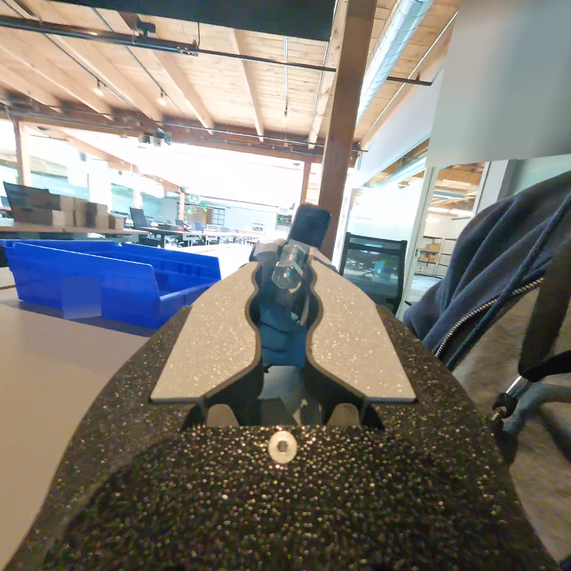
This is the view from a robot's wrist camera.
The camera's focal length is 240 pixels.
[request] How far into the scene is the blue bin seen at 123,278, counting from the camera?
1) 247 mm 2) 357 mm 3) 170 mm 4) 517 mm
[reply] 2) 357 mm
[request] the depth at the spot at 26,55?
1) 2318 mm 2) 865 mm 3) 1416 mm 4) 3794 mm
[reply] 4) 3794 mm
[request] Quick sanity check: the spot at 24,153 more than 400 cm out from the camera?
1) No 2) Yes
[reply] 2) Yes
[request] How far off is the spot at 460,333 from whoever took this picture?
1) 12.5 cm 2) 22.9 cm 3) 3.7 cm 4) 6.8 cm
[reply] 2) 22.9 cm
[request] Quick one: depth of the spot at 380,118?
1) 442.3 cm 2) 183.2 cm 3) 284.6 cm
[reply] 1) 442.3 cm
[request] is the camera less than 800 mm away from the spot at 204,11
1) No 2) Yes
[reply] 1) No
